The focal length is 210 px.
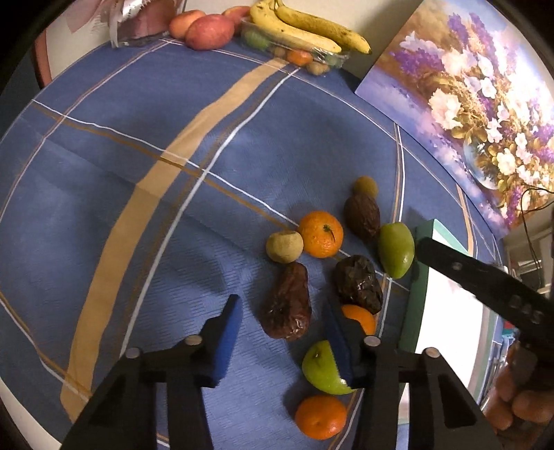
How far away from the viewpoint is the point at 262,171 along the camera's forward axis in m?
0.175

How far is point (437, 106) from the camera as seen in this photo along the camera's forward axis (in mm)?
235

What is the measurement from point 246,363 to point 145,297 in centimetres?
8.3

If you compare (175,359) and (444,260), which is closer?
(175,359)

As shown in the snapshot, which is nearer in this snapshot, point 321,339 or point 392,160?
point 321,339

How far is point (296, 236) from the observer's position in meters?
0.147

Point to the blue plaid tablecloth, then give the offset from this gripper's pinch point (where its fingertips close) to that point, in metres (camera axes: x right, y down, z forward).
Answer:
(145, 180), offset (-0.107, -0.085, 0.010)

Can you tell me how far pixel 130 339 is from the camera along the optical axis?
10.8cm

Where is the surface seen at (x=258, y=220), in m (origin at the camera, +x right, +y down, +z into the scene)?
(-0.017, -0.018, 0.162)

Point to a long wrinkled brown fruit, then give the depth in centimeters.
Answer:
[287, 306], 12.5 centimeters

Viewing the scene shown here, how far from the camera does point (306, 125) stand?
21.0 cm

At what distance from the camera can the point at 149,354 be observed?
0.065m

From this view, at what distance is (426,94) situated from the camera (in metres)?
0.228

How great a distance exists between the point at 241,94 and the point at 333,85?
0.171m

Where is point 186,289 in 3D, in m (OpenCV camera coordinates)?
(-0.064, 0.031, 0.132)

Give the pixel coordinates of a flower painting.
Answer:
[464, 89]

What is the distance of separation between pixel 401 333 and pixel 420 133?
344mm

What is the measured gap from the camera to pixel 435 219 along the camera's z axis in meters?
0.200

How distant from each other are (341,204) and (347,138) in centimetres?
9.8

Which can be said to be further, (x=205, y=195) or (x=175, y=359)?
(x=205, y=195)
